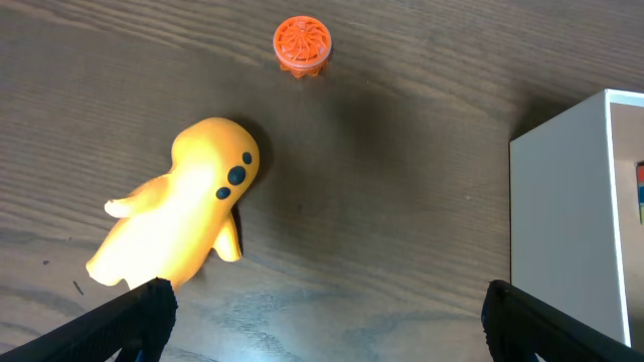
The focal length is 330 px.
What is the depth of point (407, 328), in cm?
26.2
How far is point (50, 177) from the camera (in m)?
0.271
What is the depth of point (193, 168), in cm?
21.7
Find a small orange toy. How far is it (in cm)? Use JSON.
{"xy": [301, 44], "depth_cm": 28.6}
